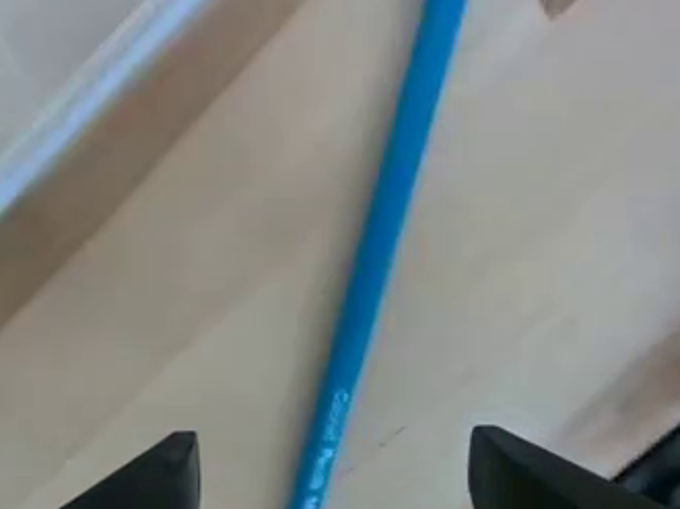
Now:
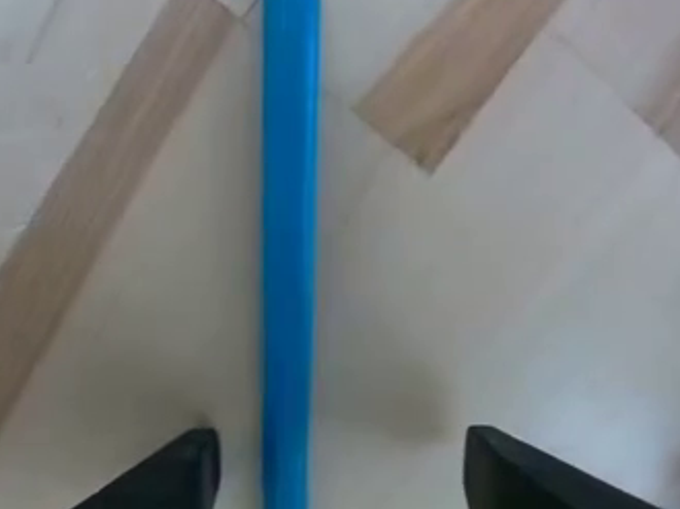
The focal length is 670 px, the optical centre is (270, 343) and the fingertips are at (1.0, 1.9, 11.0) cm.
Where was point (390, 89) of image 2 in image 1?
out of view
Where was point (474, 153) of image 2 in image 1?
[585, 13]
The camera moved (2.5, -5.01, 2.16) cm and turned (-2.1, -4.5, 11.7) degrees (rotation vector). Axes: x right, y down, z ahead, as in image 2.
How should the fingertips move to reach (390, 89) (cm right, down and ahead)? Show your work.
Match in image 1: out of view, so can't triangulate
Estimated depth ≈ 9.0 cm
Right of the camera = (x − centre x) × depth ÷ focal length = (390 − 270) × 9.0 ÷ 670 = 1.6 cm
Down from the camera = (y − centre y) × depth ÷ focal length = (89 − 343) × 9.0 ÷ 670 = -3.4 cm
Offset = (right, down, depth) − fingertips = (1.6, -3.4, 9.0) − (1.0, 1.9, 11.0) = (0.6, -5.3, -2.0) cm
Between the fingers? no
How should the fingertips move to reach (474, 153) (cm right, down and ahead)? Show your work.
Match in image 1: (585, 13)
Lens distortion: small
With the camera's turn undone = (585, 13) rotated by (2.1, 4.5, -11.7) degrees = (577, -98)
Disparity in y = -98 − 153 = -251 px
Pixels from centre = -98 − 343 = -441 px
Depth = (focal length × move down − pixels from centre × move ahead) ÷ disparity = (670 × (-5.01) − (-441) × 2.16) ÷ (-251) = (-3356.7 − (-952.56)) ÷ (-251) = -2404.14 ÷ (-251) = 9.6 cm
Right of the camera = (x − centre x) × depth ÷ focal length = (474 − 270) × 9.6 ÷ 670 = 2.9 cm
Down from the camera = (y − centre y) × depth ÷ focal length = (153 − 343) × 9.6 ÷ 670 = -2.7 cm
Offset = (right, down, depth) − fingertips = (2.9, -2.7, 9.6) − (1.0, 1.9, 11.0) = (1.9, -4.6, -1.4) cm
Between the fingers? no
